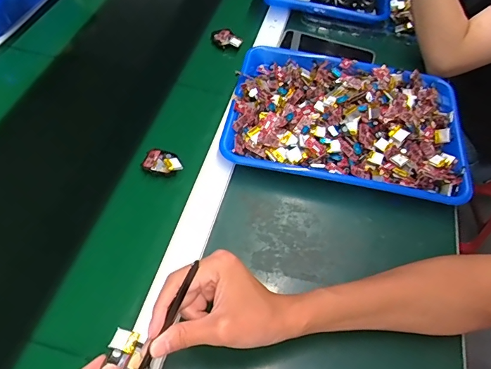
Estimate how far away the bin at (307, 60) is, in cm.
58.3
